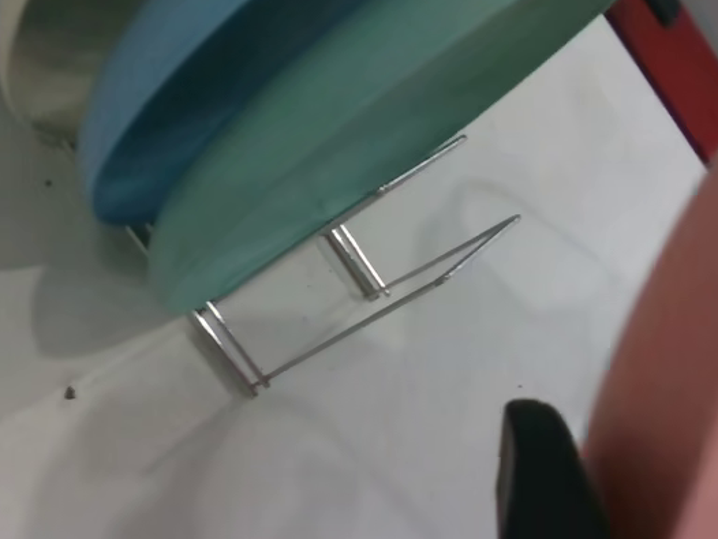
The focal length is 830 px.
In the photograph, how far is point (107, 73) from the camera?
0.22 meters

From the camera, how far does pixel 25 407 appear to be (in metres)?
0.29

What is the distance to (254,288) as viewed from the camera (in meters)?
0.36

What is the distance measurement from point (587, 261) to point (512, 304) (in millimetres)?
81

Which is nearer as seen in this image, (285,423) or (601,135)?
(285,423)

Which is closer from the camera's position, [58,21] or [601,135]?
[58,21]

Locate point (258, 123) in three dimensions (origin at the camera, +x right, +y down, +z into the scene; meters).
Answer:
(-0.025, -0.036, 0.207)

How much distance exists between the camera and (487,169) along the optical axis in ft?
1.58

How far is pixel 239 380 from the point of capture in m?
0.34

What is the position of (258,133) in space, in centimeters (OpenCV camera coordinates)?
(-2.5, -3.4, 20.7)

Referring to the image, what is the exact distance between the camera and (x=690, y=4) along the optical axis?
162.2 centimetres

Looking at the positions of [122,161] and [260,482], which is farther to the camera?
[260,482]

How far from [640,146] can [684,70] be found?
1050 mm

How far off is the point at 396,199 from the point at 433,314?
2.44 inches

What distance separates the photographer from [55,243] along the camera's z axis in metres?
0.31

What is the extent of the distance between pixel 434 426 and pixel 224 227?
0.683 feet

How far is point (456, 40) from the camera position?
186mm
